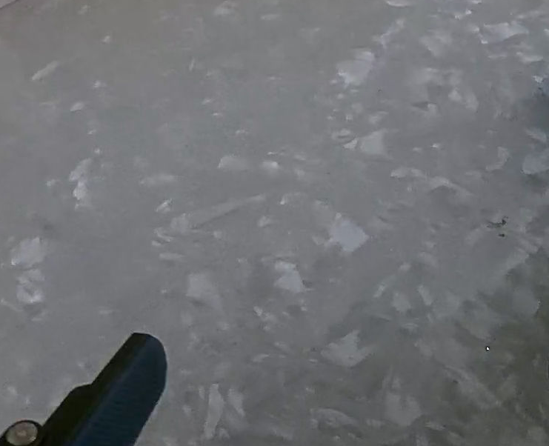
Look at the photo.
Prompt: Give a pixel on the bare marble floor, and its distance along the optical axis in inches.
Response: x=274, y=167, 7.5 inches

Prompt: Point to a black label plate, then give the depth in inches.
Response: Black label plate not visible.

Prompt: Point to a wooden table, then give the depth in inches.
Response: Not in frame.

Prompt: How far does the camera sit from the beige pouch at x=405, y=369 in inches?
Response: Not in the image.

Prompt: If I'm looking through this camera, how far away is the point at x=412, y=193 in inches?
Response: 7.0

